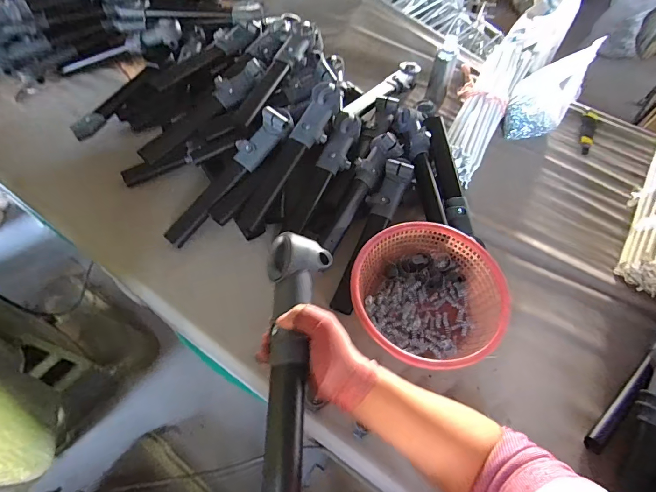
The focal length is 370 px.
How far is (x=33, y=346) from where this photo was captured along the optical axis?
1.070 meters

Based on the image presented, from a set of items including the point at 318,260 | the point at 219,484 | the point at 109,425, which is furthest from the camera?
the point at 109,425

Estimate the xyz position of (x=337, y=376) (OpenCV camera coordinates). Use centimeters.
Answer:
(1.2, 13.8, 39.1)

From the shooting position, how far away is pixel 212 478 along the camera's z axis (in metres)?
1.251

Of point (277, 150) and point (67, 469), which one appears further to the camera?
point (67, 469)

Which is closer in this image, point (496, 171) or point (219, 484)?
point (496, 171)

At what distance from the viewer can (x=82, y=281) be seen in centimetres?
160.8

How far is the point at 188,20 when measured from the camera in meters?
1.142

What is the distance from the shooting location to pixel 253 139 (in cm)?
86.3

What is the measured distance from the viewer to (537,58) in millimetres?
1275

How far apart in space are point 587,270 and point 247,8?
1166 mm

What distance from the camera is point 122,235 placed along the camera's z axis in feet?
2.737

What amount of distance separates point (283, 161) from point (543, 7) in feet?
4.603

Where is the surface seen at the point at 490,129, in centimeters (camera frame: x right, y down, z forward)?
(47.0, -33.6, 101.9)

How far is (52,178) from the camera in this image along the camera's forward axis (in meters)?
0.898

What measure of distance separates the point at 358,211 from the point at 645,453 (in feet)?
2.253

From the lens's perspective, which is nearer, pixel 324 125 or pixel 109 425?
pixel 324 125

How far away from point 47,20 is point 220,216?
0.827 meters

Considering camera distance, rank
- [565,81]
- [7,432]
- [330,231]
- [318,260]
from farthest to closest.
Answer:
1. [565,81]
2. [330,231]
3. [7,432]
4. [318,260]

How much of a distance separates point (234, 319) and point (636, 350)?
2.821 feet

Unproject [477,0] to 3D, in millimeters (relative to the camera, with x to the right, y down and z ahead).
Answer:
(976, -1596, 2310)

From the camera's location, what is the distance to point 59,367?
1.192 meters

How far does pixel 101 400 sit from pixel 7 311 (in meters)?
0.554
